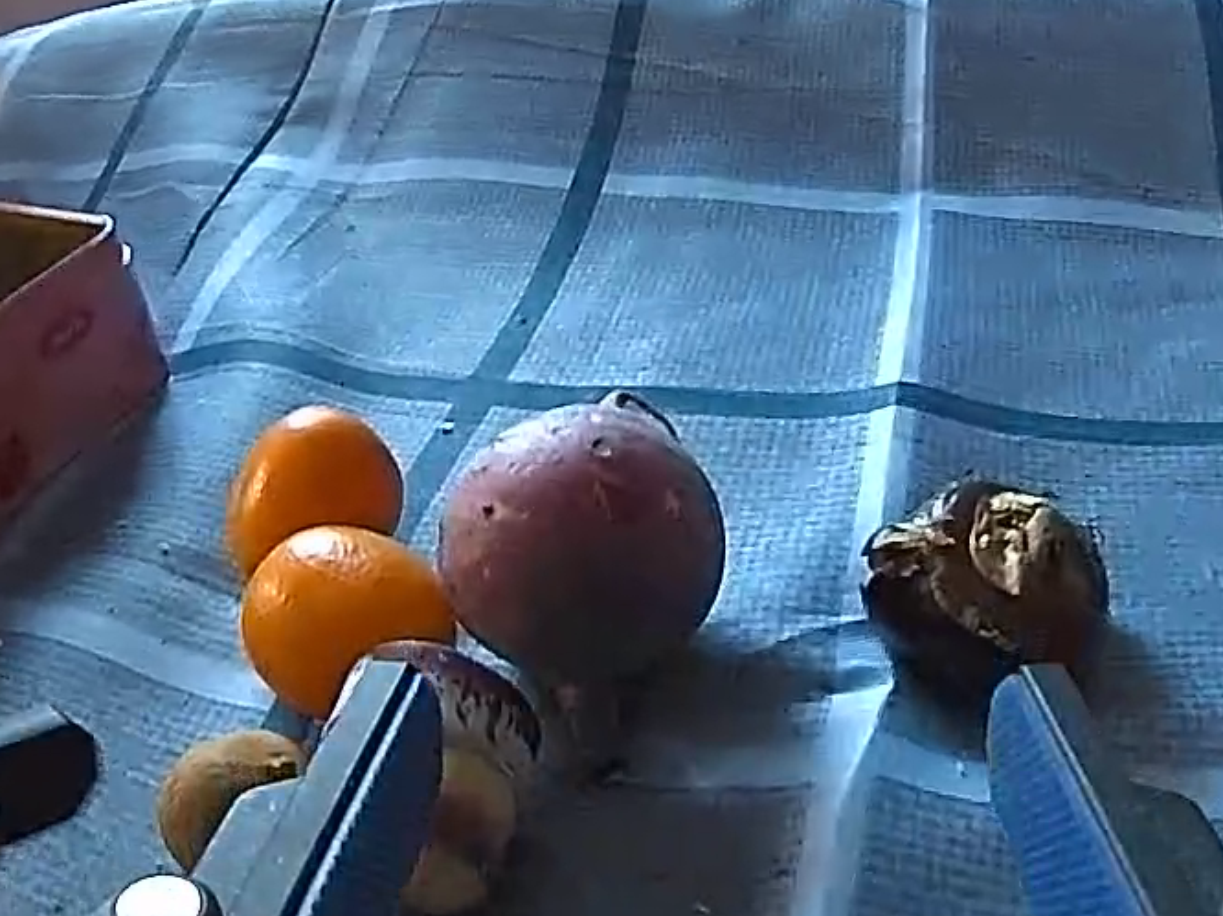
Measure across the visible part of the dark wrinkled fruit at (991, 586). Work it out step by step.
Physical span: about 3.9 cm
Endpoints: (891, 644), (1087, 531)
Apparent span = sqrt((1087 - 891)^2 + (644 - 531)^2) = 226 px
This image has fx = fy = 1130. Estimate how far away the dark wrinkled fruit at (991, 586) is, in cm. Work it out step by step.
Distance from the camera = focal length * physical span / apparent span = 1130 * 3.9 / 226 = 19.5 cm
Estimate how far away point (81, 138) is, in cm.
41.9
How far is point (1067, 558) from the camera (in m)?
0.187
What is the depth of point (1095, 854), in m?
0.085
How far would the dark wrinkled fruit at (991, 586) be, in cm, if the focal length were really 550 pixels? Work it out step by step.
Distance from the camera = focal length * physical span / apparent span = 550 * 3.9 / 226 = 9.5 cm
